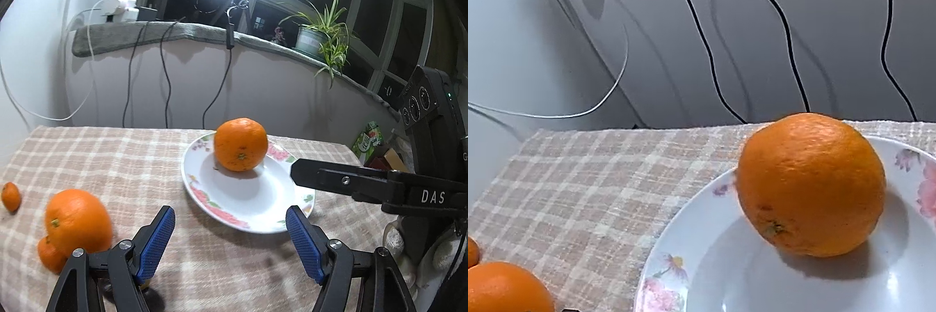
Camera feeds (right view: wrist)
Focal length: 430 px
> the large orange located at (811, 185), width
Maybe 2.8 inches.
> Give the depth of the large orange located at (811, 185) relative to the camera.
About 7.0 inches from the camera.
